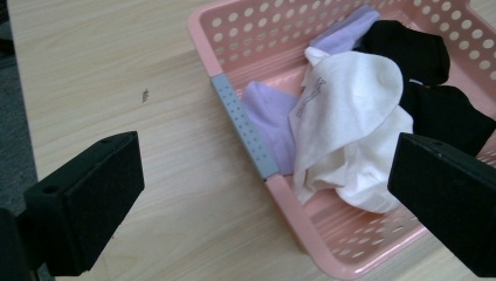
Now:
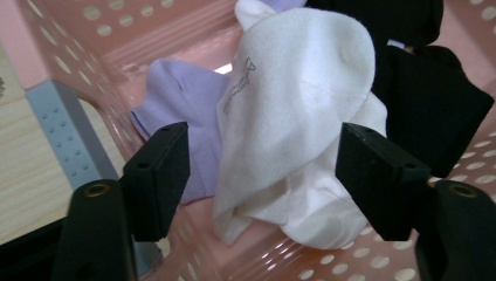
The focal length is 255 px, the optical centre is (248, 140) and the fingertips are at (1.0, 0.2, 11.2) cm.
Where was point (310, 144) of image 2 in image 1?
[362, 128]
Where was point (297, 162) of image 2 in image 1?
[355, 135]
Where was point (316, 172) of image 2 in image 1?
[362, 161]
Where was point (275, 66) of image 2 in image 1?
[339, 80]
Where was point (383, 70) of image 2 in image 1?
[407, 96]
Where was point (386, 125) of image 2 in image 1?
[413, 129]
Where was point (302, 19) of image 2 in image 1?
[353, 56]
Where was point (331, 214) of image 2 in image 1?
[375, 191]
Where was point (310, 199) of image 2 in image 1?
[359, 181]
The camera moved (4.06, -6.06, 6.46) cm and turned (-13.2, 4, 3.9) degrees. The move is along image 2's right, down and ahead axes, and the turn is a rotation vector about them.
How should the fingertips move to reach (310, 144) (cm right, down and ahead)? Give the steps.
In image 1: (362, 128)
Lens distortion: small
Corrected for the turn = (362, 128) rotated by (13.2, -4, -3.9) degrees = (342, 61)
Shift in y = 61 − 144 = -83 px
Pixels from centre = 61 − 140 = -79 px
Depth = (focal length × move down − pixels from centre × move ahead) / shift = (255 × (-6.06) − (-79) × 6.46) / (-83) = (-1545.3 − (-510.34)) / (-83) = -1034.96 / (-83) = 12.5 cm
Right of the camera = (x − centre x) × depth / focal length = (310 − 248) × 12.5 / 255 = 3.0 cm
Down from the camera = (y − centre y) × depth / focal length = (144 − 140) × 12.5 / 255 = 0.2 cm
Offset = (right, down, depth) − fingertips = (3.0, 0.2, 12.5) − (1.0, 0.2, 11.2) = (2.0, 0.0, 1.3) cm
Between the fingers? maybe
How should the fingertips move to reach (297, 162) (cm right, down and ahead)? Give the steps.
In image 1: (355, 135)
Lens distortion: small
Corrected for the turn = (355, 135) rotated by (13.2, -4, -3.9) degrees = (335, 69)
Shift in y = 69 − 162 = -93 px
Pixels from centre = 69 − 140 = -71 px
Depth = (focal length × move down − pixels from centre × move ahead) / shift = (255 × (-6.06) − (-71) × 6.46) / (-93) = (-1545.3 − (-458.66)) / (-93) = -1086.64 / (-93) = 11.7 cm
Right of the camera = (x − centre x) × depth / focal length = (297 − 248) × 11.7 / 255 = 2.2 cm
Down from the camera = (y − centre y) × depth / focal length = (162 − 140) × 11.7 / 255 = 1.0 cm
Offset = (right, down, depth) − fingertips = (2.2, 1.0, 11.7) − (1.0, 0.2, 11.2) = (1.2, 0.8, 0.5) cm
Between the fingers? yes
